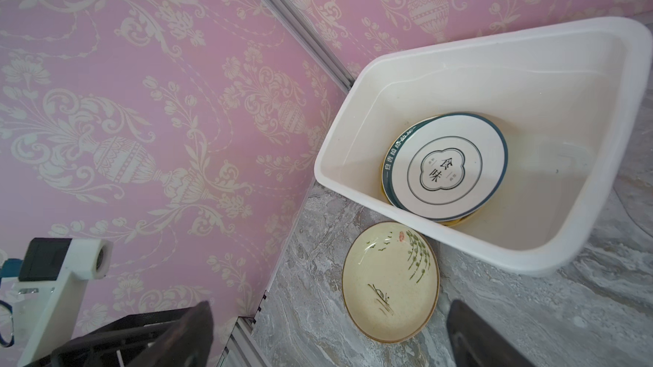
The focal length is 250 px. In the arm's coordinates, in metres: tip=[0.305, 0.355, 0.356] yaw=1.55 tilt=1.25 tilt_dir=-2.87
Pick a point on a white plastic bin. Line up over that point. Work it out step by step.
White plastic bin: pixel (509, 39)
Spot straight below the gripper: (512, 359)
Offset right in the image ≈ 0.140 m
Offset up in the image ≈ 0.260 m
Image right, in the arm's axes = (cos(yaw), sin(yaw)) = (cos(1.55), sin(1.55)) = (0.021, 1.000)
Image up, in the arm's axes = (-sin(yaw), cos(yaw)) = (-1.000, 0.021)
Move = offset right × image right + offset up × image up = 0.140 × (0.021, 1.000) + 0.260 × (-1.000, 0.021) = (-0.257, 0.145) m
Target = tip + move = (0.305, 0.355) + (-0.257, 0.145) = (0.048, 0.500) m
Length of the move = √((-0.257)² + 0.145²) = 0.295 m
Lined up before the move (within 0.02 m)? 0.295 ≥ 0.02, so no
